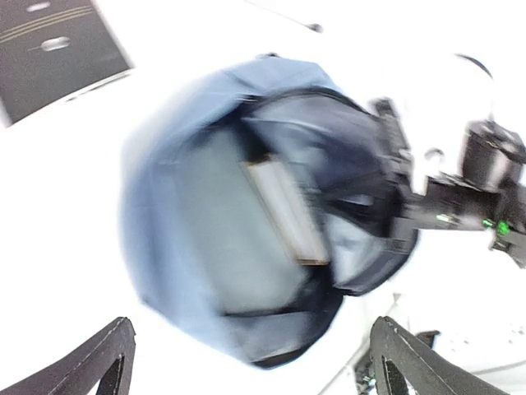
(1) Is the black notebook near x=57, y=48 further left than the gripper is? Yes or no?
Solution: yes
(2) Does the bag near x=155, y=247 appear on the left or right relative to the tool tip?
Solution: left
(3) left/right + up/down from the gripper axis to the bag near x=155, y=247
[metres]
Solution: left 0.089, then down 0.056
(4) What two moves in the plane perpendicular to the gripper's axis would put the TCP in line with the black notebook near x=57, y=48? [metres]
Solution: left 0.197, then up 0.127
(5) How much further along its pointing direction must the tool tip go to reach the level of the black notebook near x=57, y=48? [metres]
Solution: 0.181
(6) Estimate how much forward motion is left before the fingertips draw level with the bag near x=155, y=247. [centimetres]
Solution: 12.6
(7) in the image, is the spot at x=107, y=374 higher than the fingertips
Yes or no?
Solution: no
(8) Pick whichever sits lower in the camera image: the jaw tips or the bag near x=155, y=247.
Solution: the jaw tips
